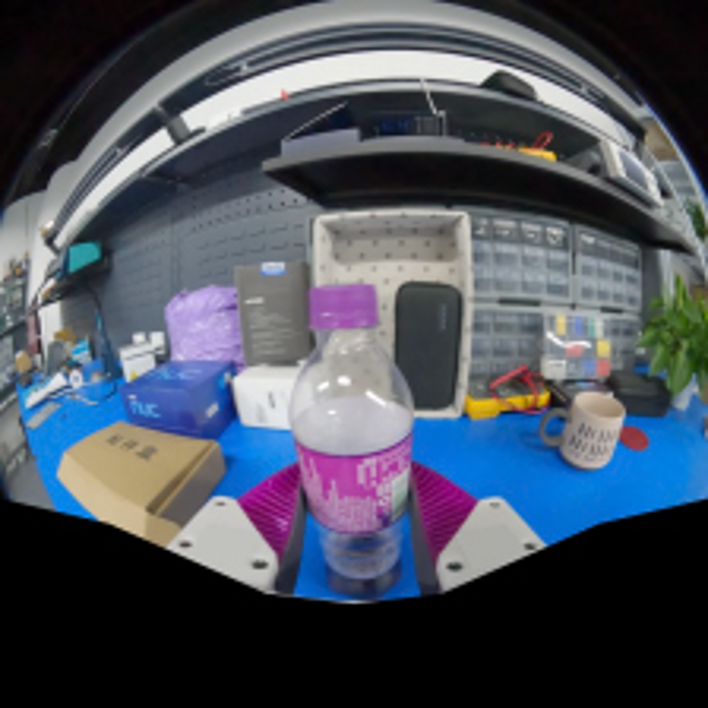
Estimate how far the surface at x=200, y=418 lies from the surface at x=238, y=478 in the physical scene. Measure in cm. Best guess: 12.0 centimeters.
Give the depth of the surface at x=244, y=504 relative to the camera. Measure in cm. Somewhere near 10.0 centimeters.
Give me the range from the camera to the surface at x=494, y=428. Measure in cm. About 41.0 centimeters.
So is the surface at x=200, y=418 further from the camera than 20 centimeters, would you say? yes
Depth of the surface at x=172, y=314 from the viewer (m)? 0.522 meters or so.
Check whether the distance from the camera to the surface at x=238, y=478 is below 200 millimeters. no
